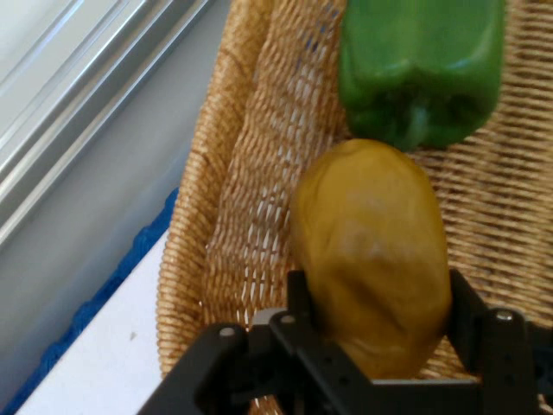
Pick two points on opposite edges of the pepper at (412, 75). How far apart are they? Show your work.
Physical size ≈ 6.1 cm
Endpoints: (339, 75), (500, 75)
Size in the image = 500 - 339 = 161 px
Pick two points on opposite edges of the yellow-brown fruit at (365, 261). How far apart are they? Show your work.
Physical size ≈ 4.5 cm
Endpoints: (306, 274), (446, 244)
Size in the image = sqrt((446 - 306)^2 + (274 - 244)^2) = 143 px
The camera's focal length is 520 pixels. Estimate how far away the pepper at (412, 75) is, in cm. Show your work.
Distance = focal length * physical size / size in the image = 520 * 6.1 / 161 = 19.7 cm
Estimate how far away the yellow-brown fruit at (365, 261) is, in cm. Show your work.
Distance = focal length * physical size / size in the image = 520 * 4.5 / 143 = 16.4 cm
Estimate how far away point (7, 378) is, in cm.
55.6
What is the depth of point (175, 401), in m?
0.104
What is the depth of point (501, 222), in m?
0.234
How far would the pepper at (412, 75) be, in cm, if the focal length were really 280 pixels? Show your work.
Distance = focal length * physical size / size in the image = 280 * 6.1 / 161 = 10.6 cm
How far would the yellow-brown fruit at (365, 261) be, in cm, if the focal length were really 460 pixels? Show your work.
Distance = focal length * physical size / size in the image = 460 * 4.5 / 143 = 14.5 cm
